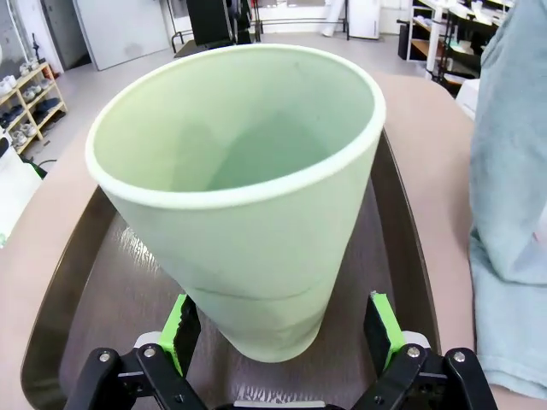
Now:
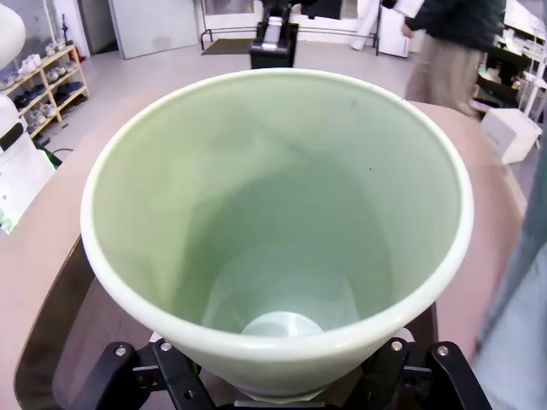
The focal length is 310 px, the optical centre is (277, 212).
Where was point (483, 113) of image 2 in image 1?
[458, 85]
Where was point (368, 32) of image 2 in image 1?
[337, 17]
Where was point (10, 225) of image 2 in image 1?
[3, 239]
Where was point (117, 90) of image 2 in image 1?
[94, 102]
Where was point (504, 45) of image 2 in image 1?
[473, 17]
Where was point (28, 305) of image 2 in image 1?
[28, 305]
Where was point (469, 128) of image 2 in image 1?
[437, 94]
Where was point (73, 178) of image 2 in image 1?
[60, 183]
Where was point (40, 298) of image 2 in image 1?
[39, 297]
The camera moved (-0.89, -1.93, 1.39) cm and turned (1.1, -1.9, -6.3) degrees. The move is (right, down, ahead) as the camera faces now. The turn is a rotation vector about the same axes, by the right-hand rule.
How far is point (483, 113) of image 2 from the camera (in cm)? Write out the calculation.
Same point in image 1: (458, 85)
Lens distortion: too large to triangulate
Depth by eye: about 195.8 cm
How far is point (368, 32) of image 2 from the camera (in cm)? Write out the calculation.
Same point in image 1: (337, 17)
Lens distortion: too large to triangulate
Depth by eye: about 299.6 cm
